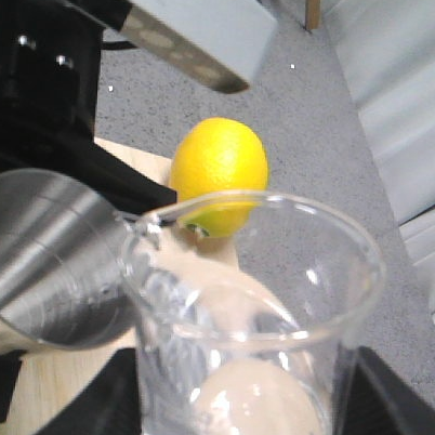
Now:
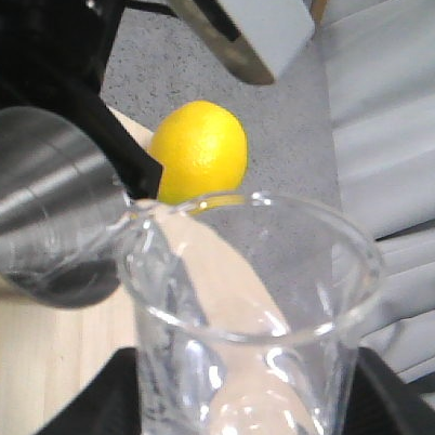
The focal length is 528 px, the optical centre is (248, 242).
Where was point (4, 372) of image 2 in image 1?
hidden
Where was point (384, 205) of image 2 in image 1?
[426, 173]
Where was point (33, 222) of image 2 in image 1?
[52, 272]
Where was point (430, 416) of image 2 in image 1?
on the gripper
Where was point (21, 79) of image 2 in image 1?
[16, 144]
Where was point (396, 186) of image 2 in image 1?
[434, 151]
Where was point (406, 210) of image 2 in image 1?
out of view
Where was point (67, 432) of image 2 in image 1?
on the gripper
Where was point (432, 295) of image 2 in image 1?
out of view
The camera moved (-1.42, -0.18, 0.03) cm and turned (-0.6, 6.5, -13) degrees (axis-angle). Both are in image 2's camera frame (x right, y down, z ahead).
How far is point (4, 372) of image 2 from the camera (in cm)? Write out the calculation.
Match in image 1: hidden, so can't triangulate
Depth by eye ≈ 24.0 cm
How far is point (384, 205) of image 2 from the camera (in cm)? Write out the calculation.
Match in image 1: (426, 173)
Lens distortion: small
Corrected for the turn = (426, 173) rotated by (0.6, -6.5, 13) degrees = (373, 204)
Parallax in x = 373 − 384 = -11 px
Pixels from centre = 373 − 248 = 125 px
Depth = (focal length × move right − pixels from centre × move ahead) / parallax = (528 × (-1.42) − 125 × 0.03) / (-11) = (-749.76 − 3.75) / (-11) = -753.51 / (-11) = 68.5 cm
